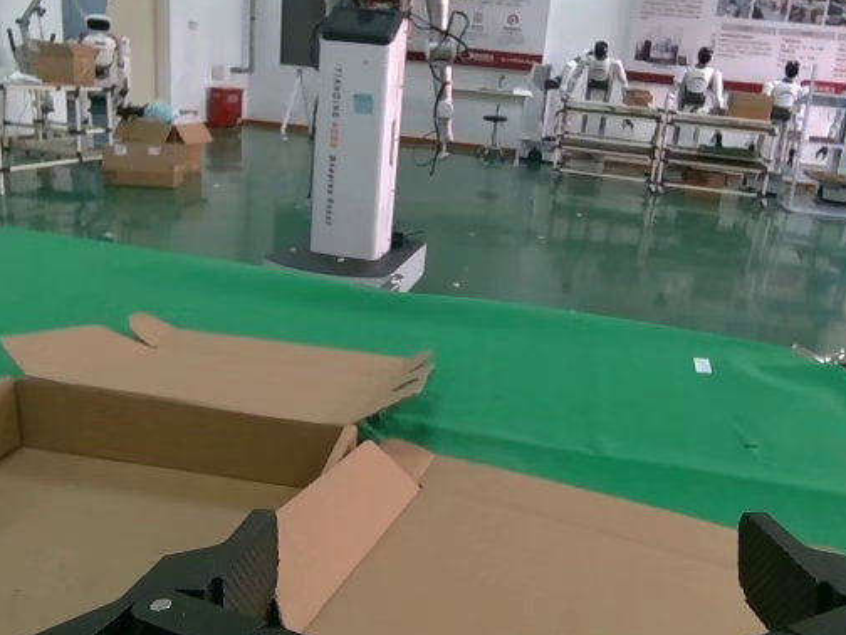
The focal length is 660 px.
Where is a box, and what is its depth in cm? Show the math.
Position in the image: (150, 153)
Edge pixels: (105, 151), (203, 156)
Span in pixels = sqrt((203 - 105)**2 + (156 - 151)**2) = 98 px
Physical span ~ 69.0 cm
Distance = focal length * physical span / span in pixels = 660 * 69.0 / 98 = 464.7 cm
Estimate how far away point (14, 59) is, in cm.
487.7
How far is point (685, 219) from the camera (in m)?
4.996
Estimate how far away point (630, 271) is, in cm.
371.8
